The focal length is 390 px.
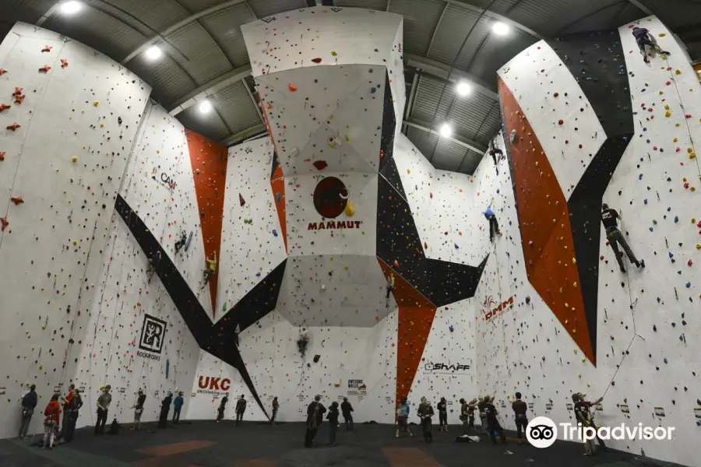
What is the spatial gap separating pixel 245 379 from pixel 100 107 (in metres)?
8.07

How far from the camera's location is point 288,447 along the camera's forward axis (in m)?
6.57

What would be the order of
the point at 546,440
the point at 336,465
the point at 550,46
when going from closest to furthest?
the point at 336,465
the point at 546,440
the point at 550,46

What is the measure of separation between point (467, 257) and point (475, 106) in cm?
465

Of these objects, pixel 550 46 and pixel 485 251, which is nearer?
pixel 550 46

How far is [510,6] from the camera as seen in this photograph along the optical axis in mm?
8242

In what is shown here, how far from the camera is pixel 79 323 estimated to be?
8023 mm

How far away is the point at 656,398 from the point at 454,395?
20.8 feet

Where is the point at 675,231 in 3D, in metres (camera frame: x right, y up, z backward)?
(4.57, 0.03, -5.45)

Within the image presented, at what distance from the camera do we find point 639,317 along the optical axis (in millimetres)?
5770

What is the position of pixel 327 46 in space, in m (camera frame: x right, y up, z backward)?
(-0.53, 4.35, -9.01)

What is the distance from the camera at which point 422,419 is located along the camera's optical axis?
7207 millimetres

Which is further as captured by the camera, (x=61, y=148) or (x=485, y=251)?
(x=485, y=251)

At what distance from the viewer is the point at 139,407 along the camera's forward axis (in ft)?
27.1

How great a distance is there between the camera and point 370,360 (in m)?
11.3

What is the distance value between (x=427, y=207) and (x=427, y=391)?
5.65 metres

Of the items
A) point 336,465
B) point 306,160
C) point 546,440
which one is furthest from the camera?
point 306,160

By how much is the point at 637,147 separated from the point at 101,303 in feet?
35.5

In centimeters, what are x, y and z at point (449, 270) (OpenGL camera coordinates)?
(317, -118, -1238)

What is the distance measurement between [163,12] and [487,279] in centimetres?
1065

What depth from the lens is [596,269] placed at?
665 centimetres

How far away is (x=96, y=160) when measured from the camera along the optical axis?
8.75 metres

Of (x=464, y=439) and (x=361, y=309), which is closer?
(x=464, y=439)
